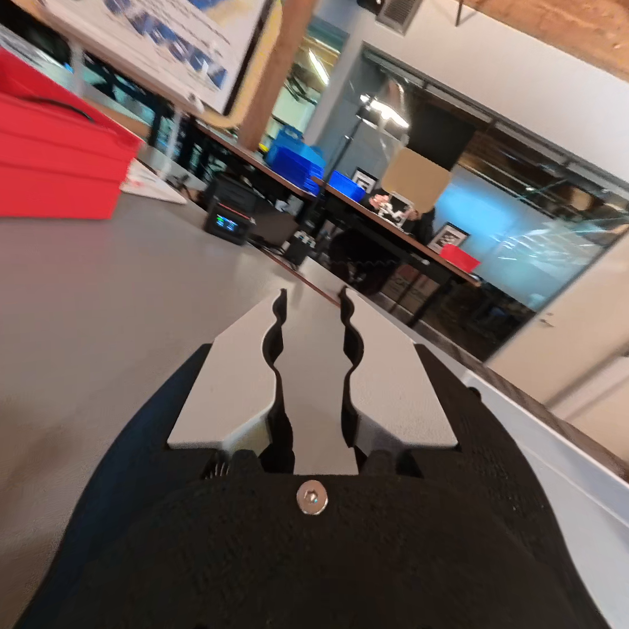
Compared with the spot at pixel (555, 118), is the spot at pixel (484, 385) farther from the camera? Return a boolean.

False

What distance separates the spot at pixel (110, 76) from the camera (cm)? Spell it out.

Two hundred thirteen centimetres.

The spot at pixel (353, 205) is how far from the camera (cm)? Spell it out.

One hundred fifty-nine centimetres.

